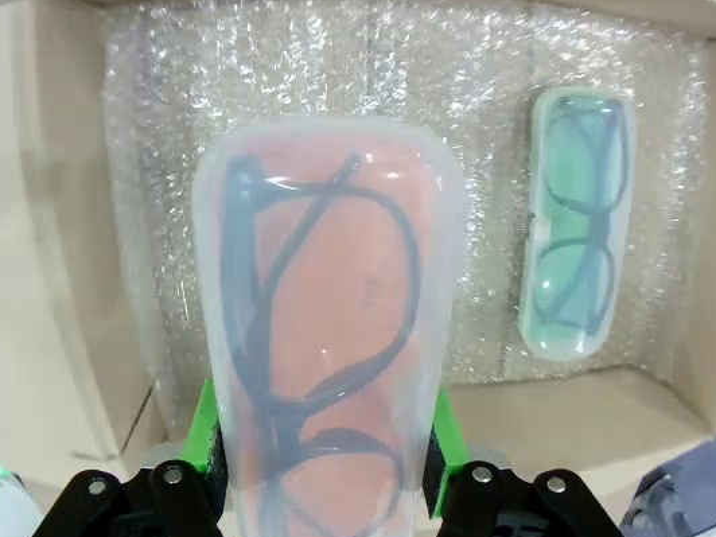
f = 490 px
* **pixel of the mint-green case:** (578, 244)
* **pale pink case (x, y):** (327, 333)
* **deeper object, the point at (343, 179) vs the point at (661, 302):** the point at (661, 302)
* **the point at (556, 386) depth value:** 30.9 cm
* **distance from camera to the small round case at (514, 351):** small round case not found
